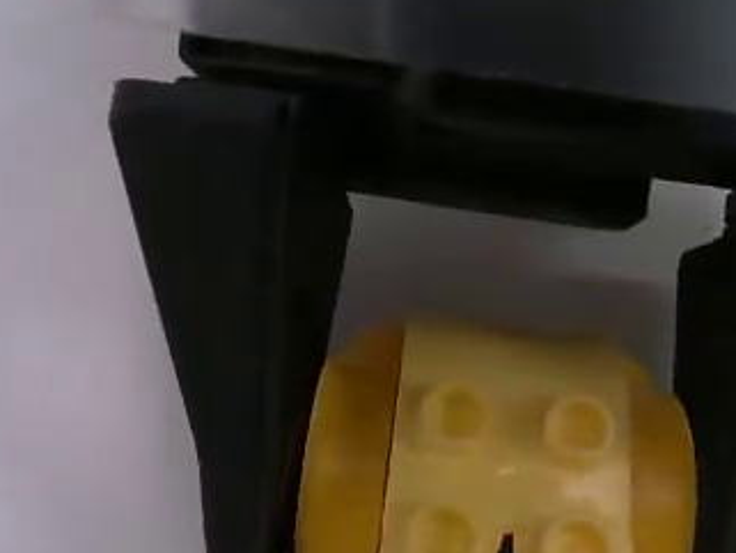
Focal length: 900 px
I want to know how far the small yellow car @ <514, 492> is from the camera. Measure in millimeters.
113 mm or so.
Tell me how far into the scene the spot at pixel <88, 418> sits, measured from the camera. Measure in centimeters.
15.9 cm from the camera.
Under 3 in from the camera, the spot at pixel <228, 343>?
no
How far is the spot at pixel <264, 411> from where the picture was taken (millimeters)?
It's roughly 111 mm from the lens.
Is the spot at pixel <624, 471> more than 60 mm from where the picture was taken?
yes
